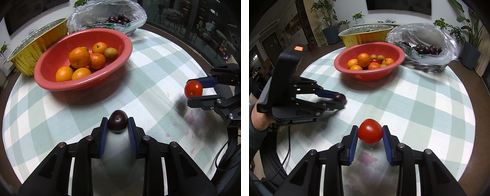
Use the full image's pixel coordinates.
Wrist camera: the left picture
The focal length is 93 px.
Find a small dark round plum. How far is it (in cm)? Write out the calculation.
Location: (118, 123)
Endpoints: (112, 131), (123, 111)
Apparent size = sqrt((123 - 112)^2 + (131 - 111)^2) = 23 px
Actual size ≈ 2.9 cm
Depth = focal length * actual size / apparent size = 93 * 2.9 / 23 = 11.7 cm
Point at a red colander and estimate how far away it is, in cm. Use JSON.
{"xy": [63, 87], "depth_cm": 9.7}
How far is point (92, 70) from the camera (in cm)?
18.0
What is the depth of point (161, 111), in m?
0.144
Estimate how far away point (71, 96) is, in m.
0.155
